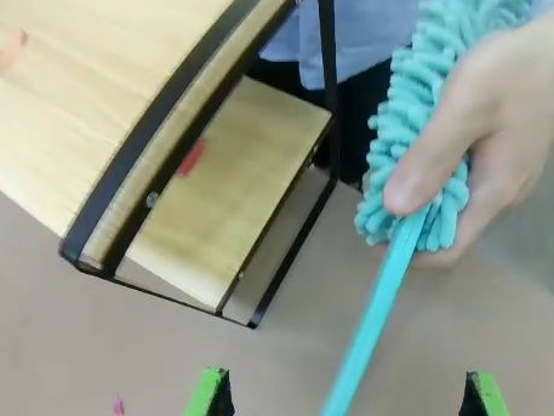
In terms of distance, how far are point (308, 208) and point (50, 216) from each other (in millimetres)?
373

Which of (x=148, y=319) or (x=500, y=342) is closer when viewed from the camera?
(x=500, y=342)

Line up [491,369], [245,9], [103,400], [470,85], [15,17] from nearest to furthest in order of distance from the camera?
[470,85] → [245,9] → [15,17] → [491,369] → [103,400]

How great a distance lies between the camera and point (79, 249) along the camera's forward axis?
0.153 m

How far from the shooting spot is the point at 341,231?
51.2 centimetres

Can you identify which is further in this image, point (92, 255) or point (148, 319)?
point (148, 319)

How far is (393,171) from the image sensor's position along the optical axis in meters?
0.173

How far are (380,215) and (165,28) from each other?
0.144m

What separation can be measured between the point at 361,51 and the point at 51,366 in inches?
22.48

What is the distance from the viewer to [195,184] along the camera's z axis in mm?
376

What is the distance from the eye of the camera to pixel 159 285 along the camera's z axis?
52.1 cm

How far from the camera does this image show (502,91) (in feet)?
0.532

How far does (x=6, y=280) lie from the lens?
1.819 feet

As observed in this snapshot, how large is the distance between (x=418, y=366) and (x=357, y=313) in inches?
3.71

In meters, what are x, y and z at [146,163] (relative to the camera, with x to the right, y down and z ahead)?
(-0.056, -0.019, 0.180)

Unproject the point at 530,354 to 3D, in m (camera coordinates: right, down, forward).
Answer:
(0.297, 0.169, 0.434)

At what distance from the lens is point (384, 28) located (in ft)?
1.598

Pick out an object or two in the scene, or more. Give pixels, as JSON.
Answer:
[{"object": "duster handle", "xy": [355, 352]}]
